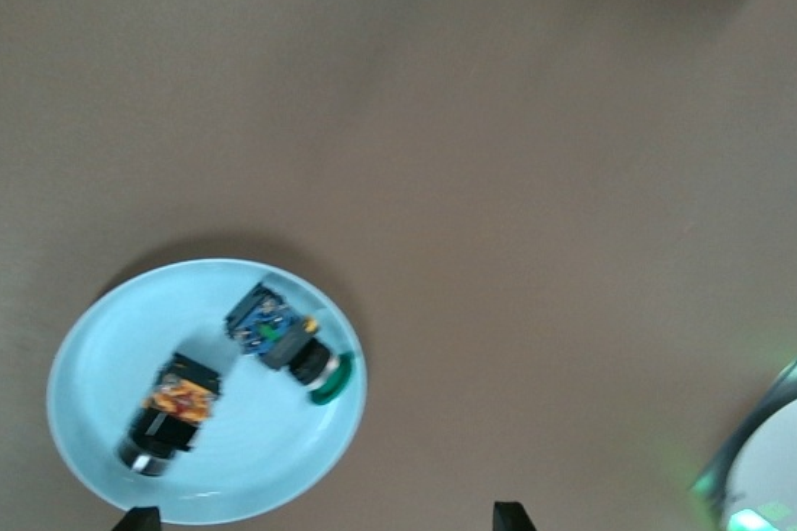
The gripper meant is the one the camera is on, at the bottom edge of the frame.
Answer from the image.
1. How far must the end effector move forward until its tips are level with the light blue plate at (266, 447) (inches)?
8.5
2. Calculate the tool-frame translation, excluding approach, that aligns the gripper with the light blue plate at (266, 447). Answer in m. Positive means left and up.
(+0.058, -0.056)
